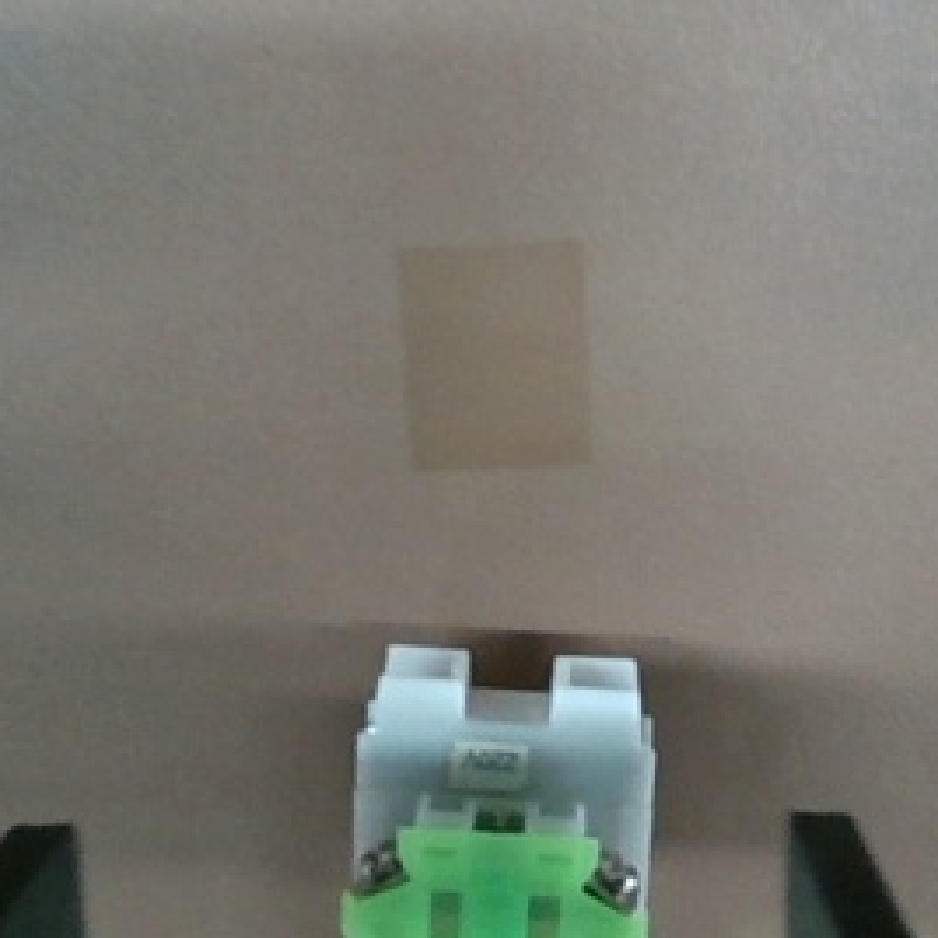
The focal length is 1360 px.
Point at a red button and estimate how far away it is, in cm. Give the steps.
Position in the image: (491, 932)
Edges: (341, 906), (649, 920)
Size in the image = √((649 - 341)² + (920 - 906)²) = 308 px
True size ≈ 3.7 cm
Depth = focal length · true size / size in the image = 1360 · 3.7 / 308 = 16.3 cm
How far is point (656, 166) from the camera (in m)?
0.168
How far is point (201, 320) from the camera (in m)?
0.173
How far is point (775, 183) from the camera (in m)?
0.168
